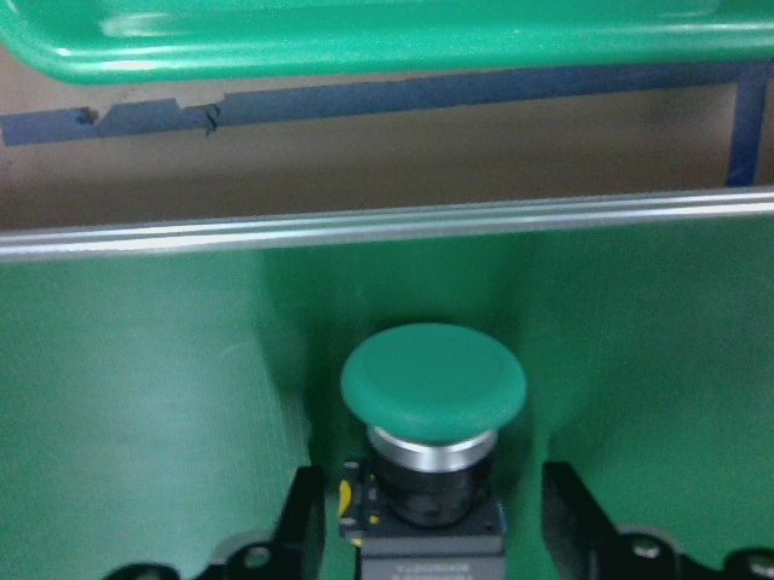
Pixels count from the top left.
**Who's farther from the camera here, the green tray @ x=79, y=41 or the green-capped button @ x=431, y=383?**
The green tray is further away.

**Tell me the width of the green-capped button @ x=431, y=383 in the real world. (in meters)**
I'd estimate 0.029 m.

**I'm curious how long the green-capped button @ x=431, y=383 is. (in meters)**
0.042 m end to end.

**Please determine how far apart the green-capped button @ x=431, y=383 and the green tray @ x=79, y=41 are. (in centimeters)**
Around 13.6 cm.

